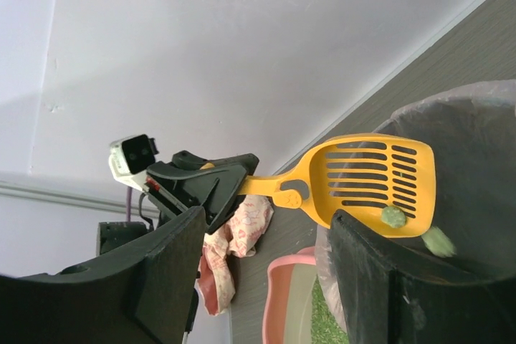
Query: right shift needed to reach the scoop?
Result: Yes.
Query: How far in front of the tool tip does the scoop sit along the approach axis, ignoring sideways offset?
Result: Roughly 98 millimetres.
